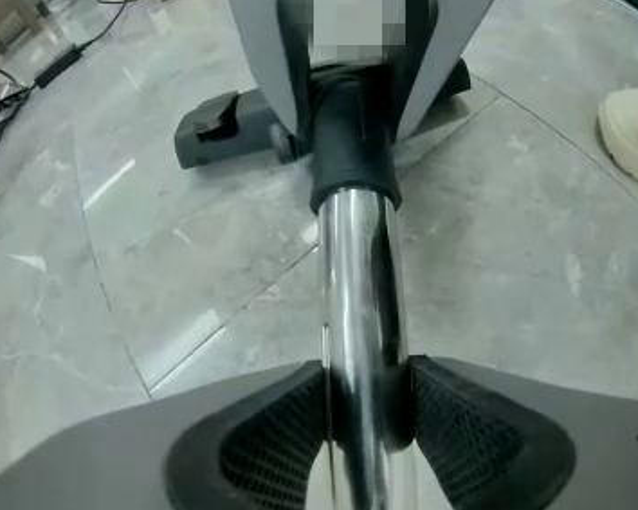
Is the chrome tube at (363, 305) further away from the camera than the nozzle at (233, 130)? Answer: no
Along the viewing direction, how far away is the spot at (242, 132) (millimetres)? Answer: about 179 millimetres
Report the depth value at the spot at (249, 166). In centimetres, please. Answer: about 21.9 centimetres
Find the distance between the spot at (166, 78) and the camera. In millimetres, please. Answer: about 297 millimetres
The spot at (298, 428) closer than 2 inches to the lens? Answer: no
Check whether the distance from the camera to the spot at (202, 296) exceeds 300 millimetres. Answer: no
